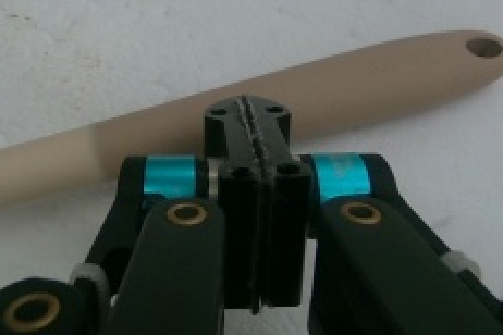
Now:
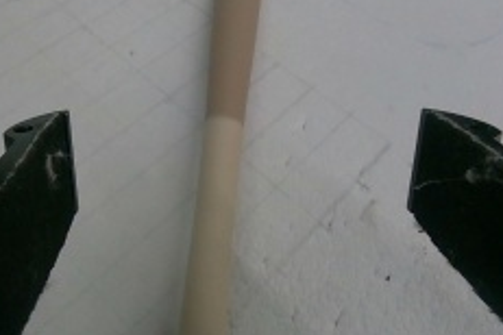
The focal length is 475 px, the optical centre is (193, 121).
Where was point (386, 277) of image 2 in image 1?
out of view
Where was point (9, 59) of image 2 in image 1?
out of view
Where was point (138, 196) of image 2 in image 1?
out of view
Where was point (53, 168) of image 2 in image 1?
on the gripper
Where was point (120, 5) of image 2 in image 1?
out of view
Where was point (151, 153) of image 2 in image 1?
out of view
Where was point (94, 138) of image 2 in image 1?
out of view
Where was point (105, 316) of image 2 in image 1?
out of view
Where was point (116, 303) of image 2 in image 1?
out of view
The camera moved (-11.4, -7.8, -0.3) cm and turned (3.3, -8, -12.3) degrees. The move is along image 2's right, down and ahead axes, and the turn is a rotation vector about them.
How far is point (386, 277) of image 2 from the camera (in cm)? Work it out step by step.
Match in image 1: out of view, so can't triangulate
Depth ≈ 15.7 cm
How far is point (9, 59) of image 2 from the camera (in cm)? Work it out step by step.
Match in image 1: out of view, so can't triangulate
Depth ≈ 20.8 cm
